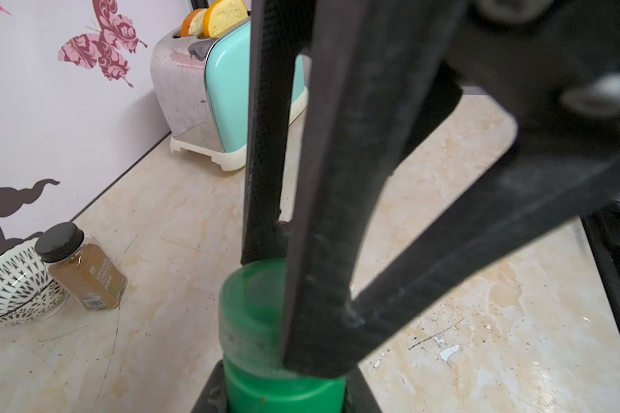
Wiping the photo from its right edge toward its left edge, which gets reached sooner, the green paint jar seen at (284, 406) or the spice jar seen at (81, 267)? the green paint jar
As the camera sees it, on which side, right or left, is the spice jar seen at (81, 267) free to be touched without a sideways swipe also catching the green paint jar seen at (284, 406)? left
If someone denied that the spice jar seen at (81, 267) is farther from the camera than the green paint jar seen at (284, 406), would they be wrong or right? wrong
